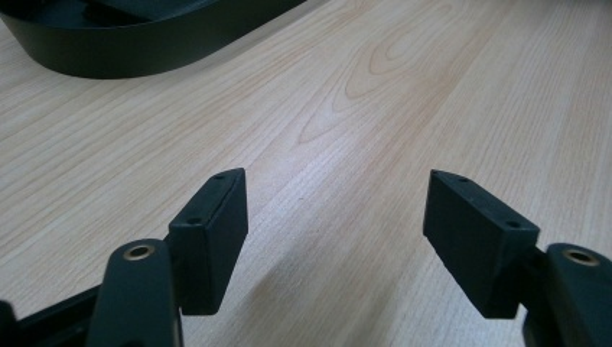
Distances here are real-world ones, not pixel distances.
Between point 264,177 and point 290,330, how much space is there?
6.7 cm

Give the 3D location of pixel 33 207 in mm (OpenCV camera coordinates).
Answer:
(-116, 14, 133)

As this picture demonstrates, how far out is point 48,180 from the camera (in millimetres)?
142

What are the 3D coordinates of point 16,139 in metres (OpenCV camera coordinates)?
(-0.145, -0.017, 0.155)

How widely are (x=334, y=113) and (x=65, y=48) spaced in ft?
0.498

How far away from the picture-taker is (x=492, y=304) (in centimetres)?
7.0

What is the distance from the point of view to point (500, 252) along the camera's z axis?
0.218ft

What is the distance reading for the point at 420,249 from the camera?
12.7 centimetres

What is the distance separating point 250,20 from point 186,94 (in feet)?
0.253

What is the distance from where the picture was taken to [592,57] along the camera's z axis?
217 mm

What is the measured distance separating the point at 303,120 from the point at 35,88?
0.511ft

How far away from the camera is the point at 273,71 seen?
197 mm

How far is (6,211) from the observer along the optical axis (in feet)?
0.430

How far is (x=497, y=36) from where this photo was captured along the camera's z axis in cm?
23.1

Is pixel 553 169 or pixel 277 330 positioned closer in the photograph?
pixel 277 330

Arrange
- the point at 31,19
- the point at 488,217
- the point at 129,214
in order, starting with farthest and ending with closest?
the point at 31,19 > the point at 129,214 > the point at 488,217

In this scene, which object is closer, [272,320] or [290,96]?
[272,320]
